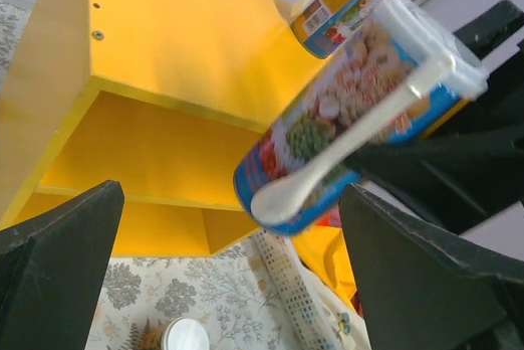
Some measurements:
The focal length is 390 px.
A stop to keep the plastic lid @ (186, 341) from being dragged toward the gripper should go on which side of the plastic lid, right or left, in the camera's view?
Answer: right
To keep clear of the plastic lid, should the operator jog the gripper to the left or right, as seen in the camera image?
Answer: right
